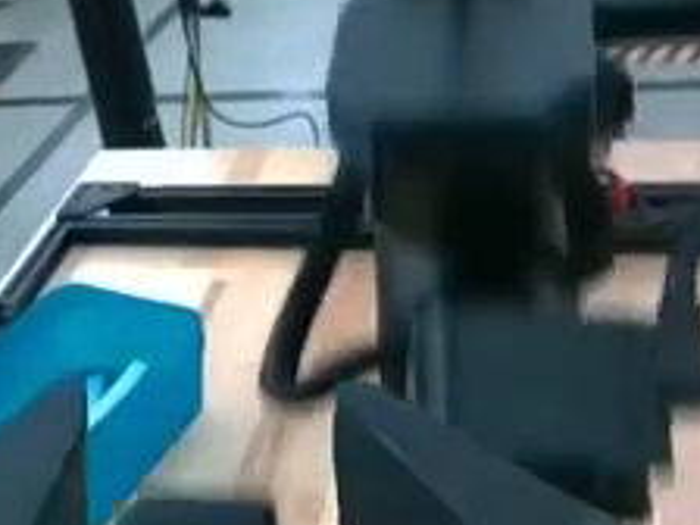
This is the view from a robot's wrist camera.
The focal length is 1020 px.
depth to the spot at (301, 39) - 3.518m
which nearer the spot at (220, 229) or the spot at (70, 107) - the spot at (220, 229)
farther of the spot at (342, 73) and the spot at (79, 264) - the spot at (79, 264)
point-to-point distance the spot at (220, 229)–the spot at (79, 264) - 0.124m
less depth (the spot at (235, 32) vs the spot at (645, 282)) - the spot at (645, 282)
est. distance the spot at (70, 107) to the spot at (645, 282) - 2.779m
